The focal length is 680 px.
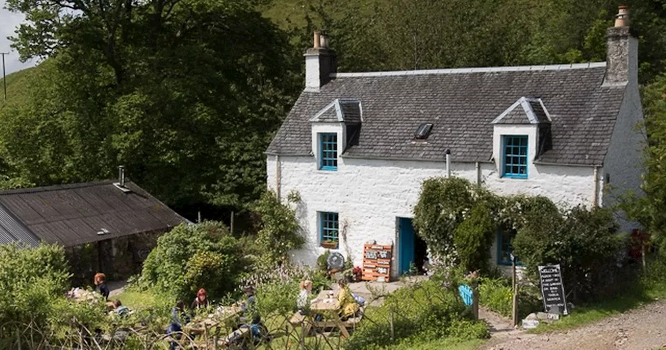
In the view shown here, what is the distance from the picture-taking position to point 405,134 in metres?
23.2

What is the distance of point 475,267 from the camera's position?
20.5 m

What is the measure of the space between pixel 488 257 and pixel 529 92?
5.58 metres

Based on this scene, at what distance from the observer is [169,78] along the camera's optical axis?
31.7 meters

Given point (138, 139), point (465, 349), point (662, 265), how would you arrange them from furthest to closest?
1. point (138, 139)
2. point (662, 265)
3. point (465, 349)

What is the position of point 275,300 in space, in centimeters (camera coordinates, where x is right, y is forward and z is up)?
(-121, 1432, -262)

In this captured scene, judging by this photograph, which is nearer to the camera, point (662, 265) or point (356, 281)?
point (662, 265)

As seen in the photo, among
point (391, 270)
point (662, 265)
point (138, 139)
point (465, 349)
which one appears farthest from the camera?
point (138, 139)

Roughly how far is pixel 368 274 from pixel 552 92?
8424 mm

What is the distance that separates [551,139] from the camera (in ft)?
67.4

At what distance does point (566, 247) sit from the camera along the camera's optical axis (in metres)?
17.5

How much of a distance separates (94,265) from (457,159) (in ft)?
42.8

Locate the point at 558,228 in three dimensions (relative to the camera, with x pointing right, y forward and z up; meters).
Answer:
(5.87, 17.78, -1.39)

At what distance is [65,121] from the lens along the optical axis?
3206 centimetres

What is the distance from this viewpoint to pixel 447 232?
69.1 feet

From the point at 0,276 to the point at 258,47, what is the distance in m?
21.3

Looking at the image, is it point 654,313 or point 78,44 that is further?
point 78,44

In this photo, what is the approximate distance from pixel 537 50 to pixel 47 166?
26.7m

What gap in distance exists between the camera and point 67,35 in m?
32.2

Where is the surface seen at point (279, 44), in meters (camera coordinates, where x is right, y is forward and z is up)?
(-2.79, 35.44, 6.76)

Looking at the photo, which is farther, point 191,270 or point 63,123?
point 63,123

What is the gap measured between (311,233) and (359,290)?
3685 millimetres

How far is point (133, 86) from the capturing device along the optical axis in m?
32.2
